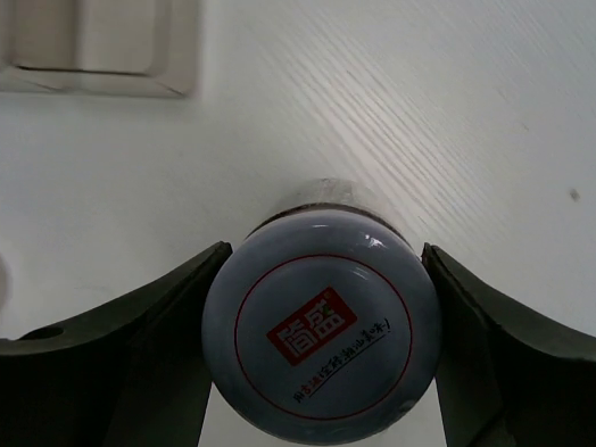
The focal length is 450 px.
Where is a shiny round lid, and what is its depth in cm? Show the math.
Pixel: (322, 314)
Endpoints: (203, 326), (439, 326)
Apparent size = 439 - 203 = 236 px
Physical size ~ 5.6 cm
Distance from the camera = focal length * physical size / apparent size = 450 * 5.6 / 236 = 10.7 cm
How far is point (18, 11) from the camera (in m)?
0.228
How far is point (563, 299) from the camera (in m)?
0.297
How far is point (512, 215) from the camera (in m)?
0.294
